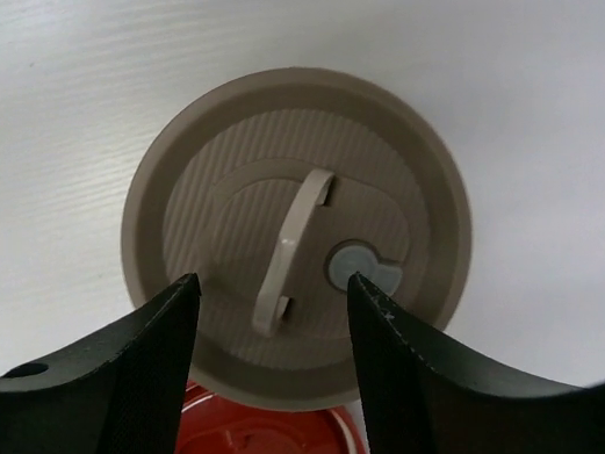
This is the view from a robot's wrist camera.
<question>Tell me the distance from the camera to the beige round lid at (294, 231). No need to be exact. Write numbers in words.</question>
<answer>Six inches</answer>
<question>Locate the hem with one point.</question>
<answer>Not found</answer>
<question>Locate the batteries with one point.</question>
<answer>Not in the image</answer>
